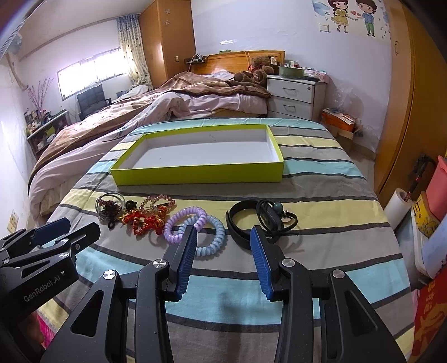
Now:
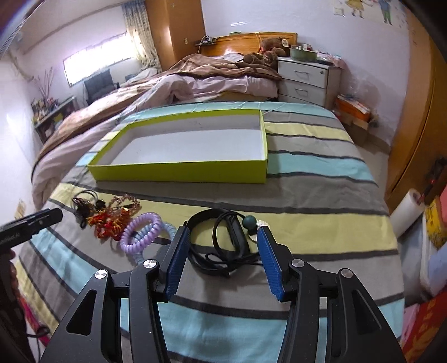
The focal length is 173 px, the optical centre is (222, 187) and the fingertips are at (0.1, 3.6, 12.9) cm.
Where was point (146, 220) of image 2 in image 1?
[188, 214]
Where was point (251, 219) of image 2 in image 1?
[279, 205]
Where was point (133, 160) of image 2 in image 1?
[157, 165]
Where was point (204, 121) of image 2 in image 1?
[216, 134]
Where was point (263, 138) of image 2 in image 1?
[274, 147]
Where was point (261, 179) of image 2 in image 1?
[278, 179]
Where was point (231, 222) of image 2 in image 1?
[265, 207]
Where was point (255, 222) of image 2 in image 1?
[282, 208]
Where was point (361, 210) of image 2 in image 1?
[355, 197]
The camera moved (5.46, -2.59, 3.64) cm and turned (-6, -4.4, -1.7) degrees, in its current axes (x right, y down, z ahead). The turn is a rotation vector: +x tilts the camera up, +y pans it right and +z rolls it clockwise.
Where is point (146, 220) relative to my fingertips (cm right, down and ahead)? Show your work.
Same point in image 1: (188, 214)
Lens distortion: too large to triangulate
Depth ≈ 17.1 cm
Right of the camera ≈ -8.1 cm
Down from the camera ≈ 3.6 cm
Offset = (right, down, depth) - fingertips = (-8.1, 3.6, 17.1) - (0.1, 3.6, 12.9) = (-8.2, 0.0, 4.2) cm
If I closed now, would that point be between the fingertips? no
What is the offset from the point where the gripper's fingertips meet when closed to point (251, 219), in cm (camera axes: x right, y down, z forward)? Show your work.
Same point in image 1: (279, 205)
Lens distortion: too large to triangulate
Depth ≈ 15.1 cm
Right of the camera = (x - centre x) * depth / focal length = (251 - 222) * 15.1 / 173 = 2.5 cm
Down from the camera = (y - centre y) * depth / focal length = (219 - 187) * 15.1 / 173 = 2.8 cm
Offset = (right, down, depth) - fingertips = (2.5, 2.8, 15.1) - (0.1, 3.6, 12.9) = (2.4, -0.8, 2.2) cm
If I closed now, would that point be between the fingertips? no
